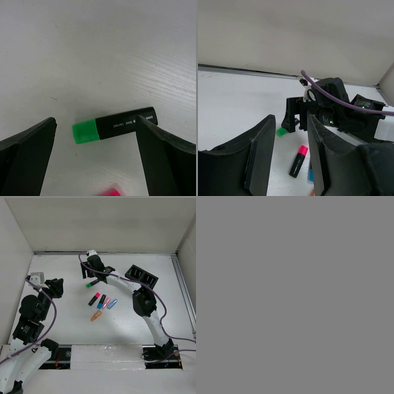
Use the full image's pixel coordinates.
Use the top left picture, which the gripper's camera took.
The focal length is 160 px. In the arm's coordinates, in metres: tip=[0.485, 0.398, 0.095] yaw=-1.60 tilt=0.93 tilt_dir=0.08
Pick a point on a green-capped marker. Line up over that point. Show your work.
Green-capped marker: at (114, 125)
Spot straight below the gripper: (102, 116)
Offset right in the picture ≈ 0.014 m
Offset up in the picture ≈ -0.011 m
Picture right, in the arm's axes = (cos(yaw), sin(yaw)) = (cos(-1.60), sin(-1.60)) = (-0.029, -1.000)
Picture up, in the arm's axes = (-sin(yaw), cos(yaw)) = (1.000, -0.029)
Move = offset right × picture right + offset up × picture up = 0.014 × (-0.029, -1.000) + (-0.011) × (1.000, -0.029) = (-0.011, -0.014) m
New position = tip + move = (0.485, 0.398) + (-0.011, -0.014) = (0.474, 0.384) m
Distance to move = √((-0.011)² + (-0.014)²) = 0.018 m
Already lined up (within 0.02 m)? 0.018 < 0.02, so yes
